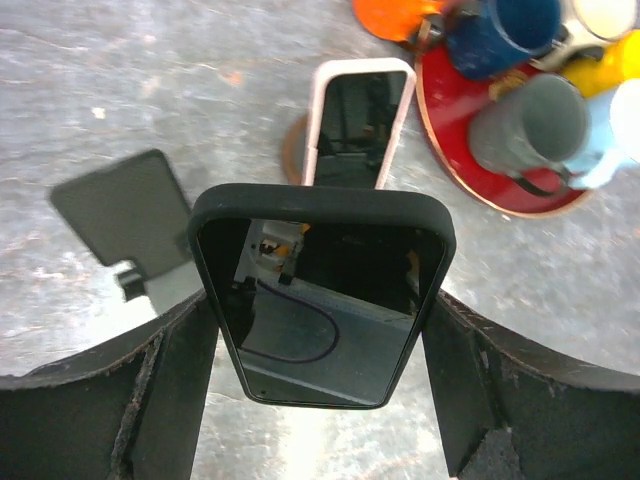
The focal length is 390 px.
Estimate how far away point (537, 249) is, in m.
0.491
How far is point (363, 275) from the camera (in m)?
0.117
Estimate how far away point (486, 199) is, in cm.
46.0
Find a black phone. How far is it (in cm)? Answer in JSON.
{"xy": [323, 277], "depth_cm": 12.0}
